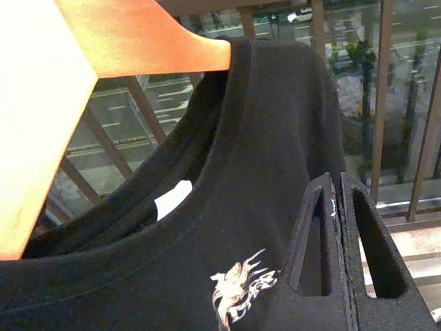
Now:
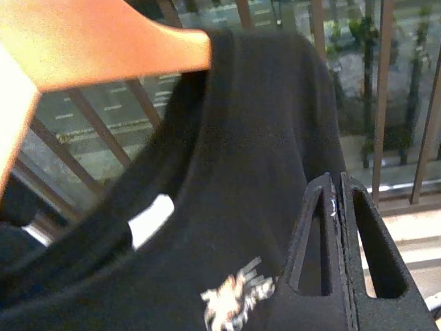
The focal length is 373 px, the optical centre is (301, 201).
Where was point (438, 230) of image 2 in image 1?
[434, 247]
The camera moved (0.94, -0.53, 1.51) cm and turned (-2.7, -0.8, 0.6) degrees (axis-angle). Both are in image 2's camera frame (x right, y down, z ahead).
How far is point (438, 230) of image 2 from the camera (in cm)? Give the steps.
Match in image 1: (434, 247)
Lens distortion: small
With the camera's turn undone = (434, 247) rotated by (2.7, 0.8, -0.6) degrees = (440, 228)
Shift in x = 440 - 438 = 2 px, too small to triangulate
Depth by eye ≈ 119.1 cm
